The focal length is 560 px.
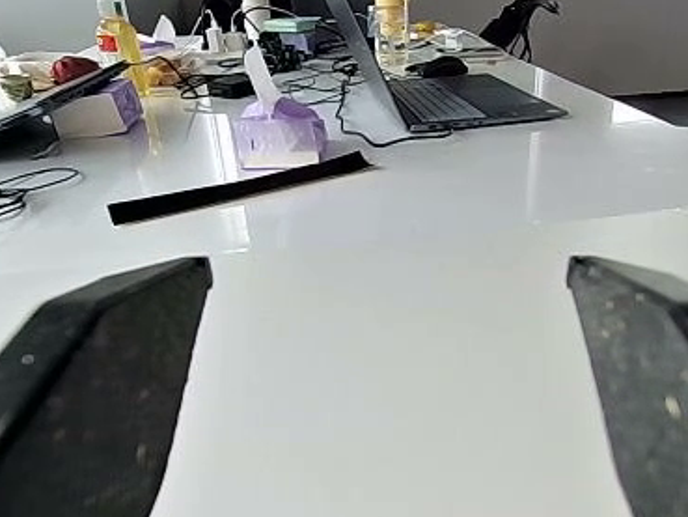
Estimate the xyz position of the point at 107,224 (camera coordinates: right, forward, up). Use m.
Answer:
(-0.223, 0.568, 0.033)

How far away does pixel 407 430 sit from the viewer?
296 mm

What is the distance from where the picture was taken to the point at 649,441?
0.227 ft

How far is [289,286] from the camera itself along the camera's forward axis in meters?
0.434

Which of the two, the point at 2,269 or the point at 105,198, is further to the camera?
the point at 105,198

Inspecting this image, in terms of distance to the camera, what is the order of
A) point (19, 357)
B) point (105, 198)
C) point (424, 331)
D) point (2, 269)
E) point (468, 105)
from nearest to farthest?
1. point (19, 357)
2. point (424, 331)
3. point (2, 269)
4. point (105, 198)
5. point (468, 105)

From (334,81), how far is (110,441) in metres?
1.090

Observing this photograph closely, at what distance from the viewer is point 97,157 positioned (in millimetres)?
761

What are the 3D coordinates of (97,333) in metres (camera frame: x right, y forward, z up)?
(-0.029, 0.072, -0.009)

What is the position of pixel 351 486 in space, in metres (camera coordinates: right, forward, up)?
(0.004, 0.269, -0.106)

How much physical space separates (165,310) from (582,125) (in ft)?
2.593

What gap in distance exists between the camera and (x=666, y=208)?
50.4 cm

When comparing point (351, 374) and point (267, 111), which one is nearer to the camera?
point (351, 374)

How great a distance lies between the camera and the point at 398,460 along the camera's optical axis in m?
0.279

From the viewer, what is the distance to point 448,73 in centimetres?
107.2

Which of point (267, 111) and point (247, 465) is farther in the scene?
point (267, 111)

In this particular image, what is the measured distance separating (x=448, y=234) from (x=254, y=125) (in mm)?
291

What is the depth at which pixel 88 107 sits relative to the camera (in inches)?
32.77

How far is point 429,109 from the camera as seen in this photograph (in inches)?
33.07

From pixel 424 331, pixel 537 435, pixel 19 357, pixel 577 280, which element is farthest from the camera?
pixel 424 331

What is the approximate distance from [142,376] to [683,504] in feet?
0.228

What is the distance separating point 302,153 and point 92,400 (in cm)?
62.0

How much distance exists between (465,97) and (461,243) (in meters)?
0.498
